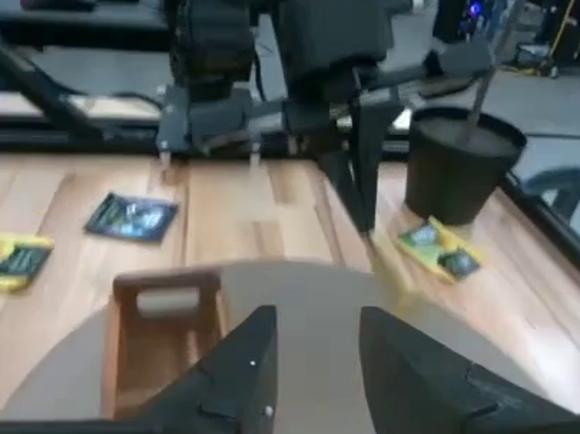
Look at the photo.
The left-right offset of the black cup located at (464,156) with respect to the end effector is 0.164 metres to the right.
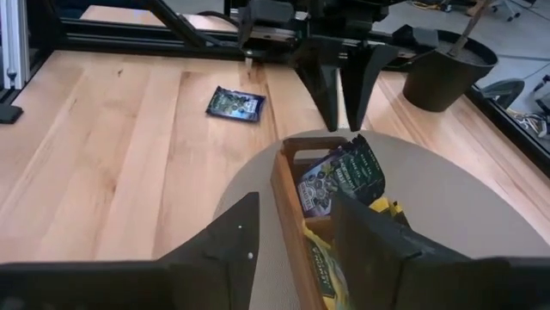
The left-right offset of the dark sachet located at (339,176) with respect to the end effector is 0.053 metres to the right.
